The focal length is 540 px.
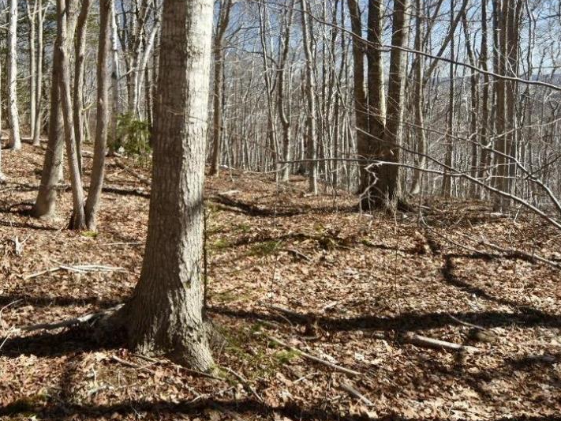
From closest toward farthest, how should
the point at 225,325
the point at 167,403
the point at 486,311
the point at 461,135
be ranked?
the point at 461,135 < the point at 167,403 < the point at 225,325 < the point at 486,311

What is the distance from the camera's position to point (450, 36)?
7.15 meters

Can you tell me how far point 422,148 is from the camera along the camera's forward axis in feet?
13.9

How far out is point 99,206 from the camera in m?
7.88

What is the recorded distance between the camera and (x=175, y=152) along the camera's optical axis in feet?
11.0

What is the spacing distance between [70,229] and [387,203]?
14.3 feet

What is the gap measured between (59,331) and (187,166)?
1678 millimetres

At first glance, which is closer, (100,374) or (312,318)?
(100,374)

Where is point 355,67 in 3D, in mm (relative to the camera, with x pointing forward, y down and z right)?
(8121, -2190, 1091)

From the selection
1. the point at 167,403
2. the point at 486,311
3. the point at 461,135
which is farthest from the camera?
the point at 486,311

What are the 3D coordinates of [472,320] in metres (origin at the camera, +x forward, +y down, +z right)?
(5.23, 0.91, 1.63)

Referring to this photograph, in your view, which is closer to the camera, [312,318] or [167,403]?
[167,403]

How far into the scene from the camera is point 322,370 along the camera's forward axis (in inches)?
163

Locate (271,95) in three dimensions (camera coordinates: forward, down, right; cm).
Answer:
(1950, -427, -42)

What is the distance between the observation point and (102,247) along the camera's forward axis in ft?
19.3

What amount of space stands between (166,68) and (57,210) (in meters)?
4.62

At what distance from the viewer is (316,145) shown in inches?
997

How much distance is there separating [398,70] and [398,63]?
14 centimetres

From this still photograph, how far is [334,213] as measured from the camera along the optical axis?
8.26m

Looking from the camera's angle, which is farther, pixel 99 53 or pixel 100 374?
pixel 99 53

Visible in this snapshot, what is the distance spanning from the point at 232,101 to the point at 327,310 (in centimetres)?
2700

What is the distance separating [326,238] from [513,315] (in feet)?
7.25

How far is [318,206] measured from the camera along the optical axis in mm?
8999
